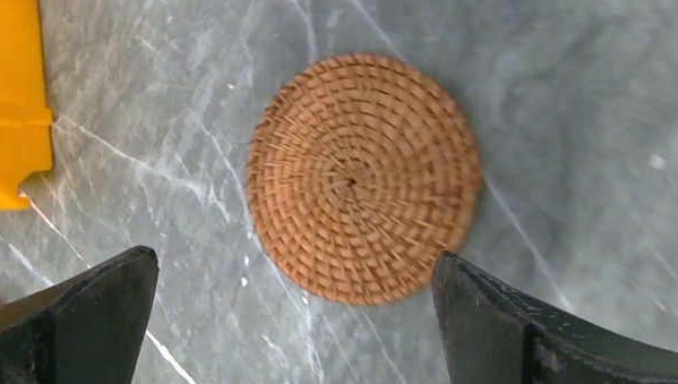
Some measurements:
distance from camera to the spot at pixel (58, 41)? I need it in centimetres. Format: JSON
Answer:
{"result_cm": 30.0}
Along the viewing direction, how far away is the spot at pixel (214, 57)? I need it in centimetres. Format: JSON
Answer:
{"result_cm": 24.6}
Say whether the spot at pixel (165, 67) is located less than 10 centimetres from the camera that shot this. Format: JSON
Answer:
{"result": false}
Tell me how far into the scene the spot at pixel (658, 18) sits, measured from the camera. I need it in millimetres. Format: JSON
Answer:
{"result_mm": 166}
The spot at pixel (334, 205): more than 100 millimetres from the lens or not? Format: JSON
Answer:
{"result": true}
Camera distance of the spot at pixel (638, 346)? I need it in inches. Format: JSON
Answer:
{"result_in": 3.2}
